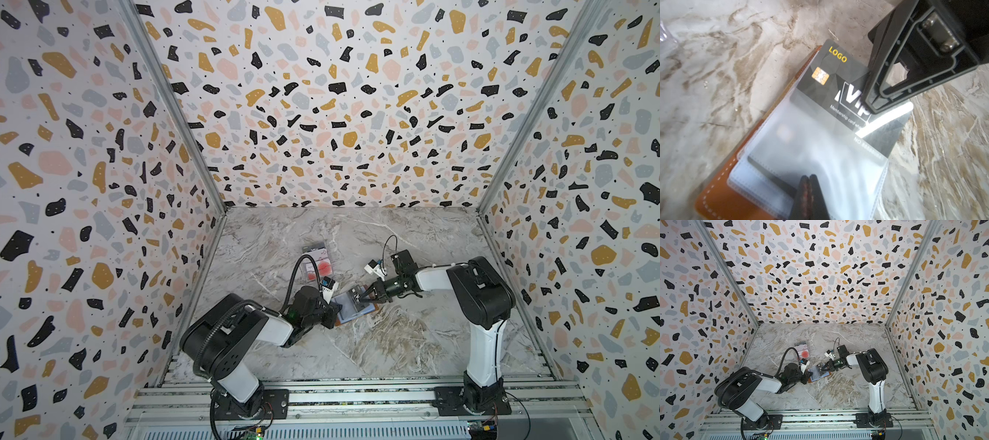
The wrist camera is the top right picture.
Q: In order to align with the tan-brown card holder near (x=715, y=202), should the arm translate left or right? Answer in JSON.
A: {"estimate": "left"}
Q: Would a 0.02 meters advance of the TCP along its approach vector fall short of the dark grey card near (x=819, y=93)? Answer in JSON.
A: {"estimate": true}
